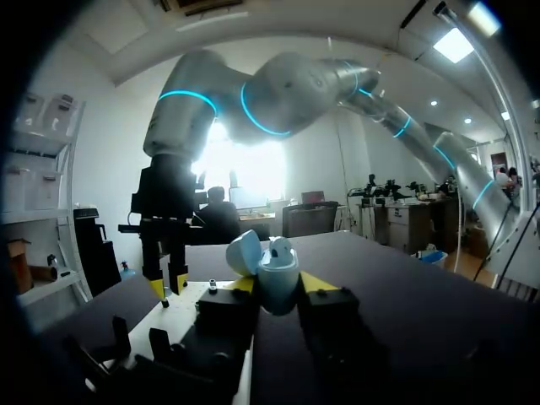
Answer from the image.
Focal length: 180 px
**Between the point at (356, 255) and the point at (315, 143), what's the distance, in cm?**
I'd say 269.8 cm.

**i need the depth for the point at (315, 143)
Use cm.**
The point at (315, 143) sits about 278.8 cm away.

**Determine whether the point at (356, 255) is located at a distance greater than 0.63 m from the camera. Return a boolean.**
false

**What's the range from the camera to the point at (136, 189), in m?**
It's about 1.728 m away.

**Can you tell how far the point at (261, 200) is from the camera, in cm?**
Somewhere near 241.5 cm.

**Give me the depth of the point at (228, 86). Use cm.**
It's 19.0 cm away.

